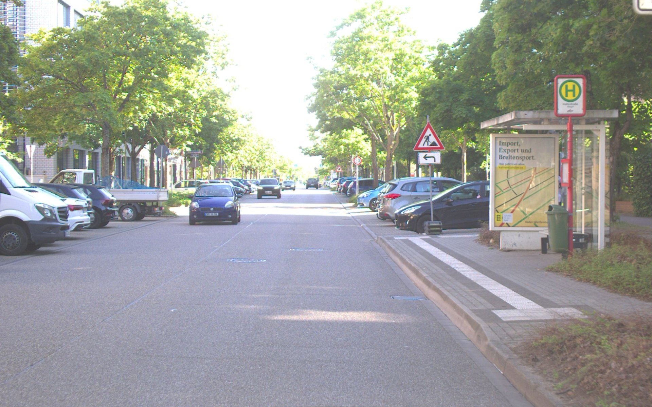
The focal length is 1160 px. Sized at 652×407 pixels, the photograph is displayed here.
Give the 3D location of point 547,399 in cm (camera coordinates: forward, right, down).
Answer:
(810, 156, 138)

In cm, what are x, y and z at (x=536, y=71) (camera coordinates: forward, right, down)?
(3486, 636, -380)

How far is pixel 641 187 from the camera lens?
46.8 meters

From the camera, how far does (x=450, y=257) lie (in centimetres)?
2112

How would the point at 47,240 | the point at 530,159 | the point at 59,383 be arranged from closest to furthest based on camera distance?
the point at 59,383 < the point at 530,159 < the point at 47,240

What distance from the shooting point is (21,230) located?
24.6m

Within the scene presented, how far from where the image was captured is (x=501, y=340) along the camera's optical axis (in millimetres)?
10704

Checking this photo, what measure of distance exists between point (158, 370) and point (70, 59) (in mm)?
42129

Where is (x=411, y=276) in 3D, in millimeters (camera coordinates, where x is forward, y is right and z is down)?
(19750, 1483, 1307)

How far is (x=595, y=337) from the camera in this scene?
8856 millimetres

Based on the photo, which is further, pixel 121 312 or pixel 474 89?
pixel 474 89

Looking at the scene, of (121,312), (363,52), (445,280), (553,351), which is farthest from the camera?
(363,52)

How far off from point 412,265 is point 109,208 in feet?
61.6

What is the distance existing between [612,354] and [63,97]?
45.8m

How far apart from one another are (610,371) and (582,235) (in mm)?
12003

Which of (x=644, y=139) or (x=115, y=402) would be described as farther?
(x=644, y=139)

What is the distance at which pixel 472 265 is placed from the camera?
1922cm

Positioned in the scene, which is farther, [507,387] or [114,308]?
[114,308]

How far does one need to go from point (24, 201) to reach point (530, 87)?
1685cm

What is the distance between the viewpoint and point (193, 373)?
9494mm

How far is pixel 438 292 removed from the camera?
54.1 ft

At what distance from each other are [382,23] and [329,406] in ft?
197

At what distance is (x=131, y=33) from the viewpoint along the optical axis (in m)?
48.4
